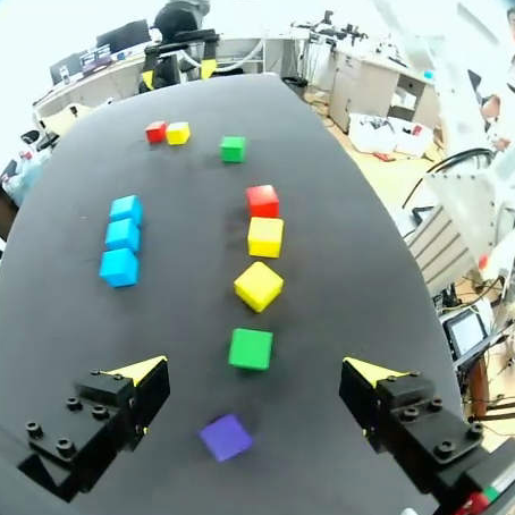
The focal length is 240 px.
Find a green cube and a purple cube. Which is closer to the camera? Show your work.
Green cube: at (252, 348), depth ≈ 18.6 cm
Purple cube: at (224, 437), depth ≈ 15.2 cm
Depths: 15.2 < 18.6
Closer: purple cube
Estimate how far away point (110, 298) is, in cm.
23.5
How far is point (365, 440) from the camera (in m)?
0.168
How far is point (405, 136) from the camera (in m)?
1.483
